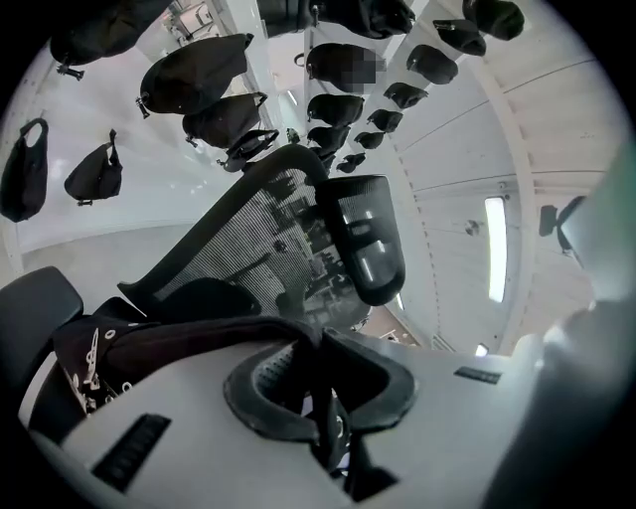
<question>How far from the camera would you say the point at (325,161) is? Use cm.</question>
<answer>109.4</answer>
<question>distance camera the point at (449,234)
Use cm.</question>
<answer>202.6</answer>
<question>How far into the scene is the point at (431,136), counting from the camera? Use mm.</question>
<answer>1441</answer>
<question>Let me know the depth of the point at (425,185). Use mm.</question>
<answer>2077</answer>
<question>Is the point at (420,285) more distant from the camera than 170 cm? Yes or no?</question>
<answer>yes</answer>
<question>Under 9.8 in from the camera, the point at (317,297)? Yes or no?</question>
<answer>no</answer>
